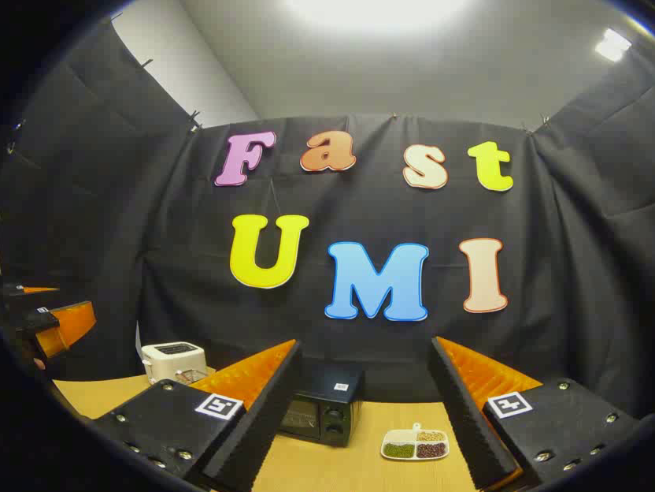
What's the z-distance of the black electric oven near [323, 411] from the camera (centimetres)? Round it.
=> 41 cm
What's the z-distance of pixel [461, 55] from the camera (centimetres)? Round it.
=> 126 cm
What's the z-distance of pixel [202, 247] from the camera (centimetres)? Round it.
=> 98 cm
